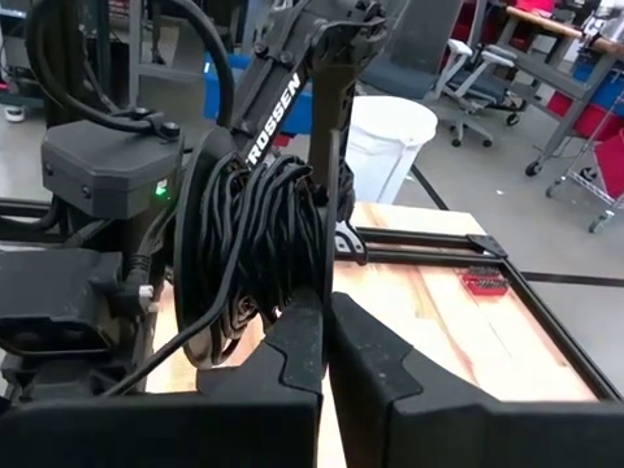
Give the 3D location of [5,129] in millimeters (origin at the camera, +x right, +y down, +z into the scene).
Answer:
(-1623, -555, 2105)

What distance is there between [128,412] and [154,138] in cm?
22.1

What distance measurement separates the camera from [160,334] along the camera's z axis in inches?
19.95

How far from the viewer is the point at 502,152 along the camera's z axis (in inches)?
145.27

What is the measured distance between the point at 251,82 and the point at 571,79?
366.2 cm

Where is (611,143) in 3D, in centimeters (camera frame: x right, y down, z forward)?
(198.2, -60.0, 291.0)

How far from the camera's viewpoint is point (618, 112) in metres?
2.96

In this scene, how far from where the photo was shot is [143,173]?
206 millimetres

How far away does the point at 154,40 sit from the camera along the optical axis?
95.70 inches

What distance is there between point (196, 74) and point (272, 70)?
223.1 centimetres

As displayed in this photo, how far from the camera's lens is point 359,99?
1.94m

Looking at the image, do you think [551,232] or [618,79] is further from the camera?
[618,79]

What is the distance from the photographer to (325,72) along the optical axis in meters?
0.42

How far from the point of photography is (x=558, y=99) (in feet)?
11.32

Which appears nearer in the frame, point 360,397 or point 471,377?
point 360,397

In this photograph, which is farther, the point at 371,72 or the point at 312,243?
the point at 371,72

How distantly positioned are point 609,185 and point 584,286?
92.5 cm

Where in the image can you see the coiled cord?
(258, 241)
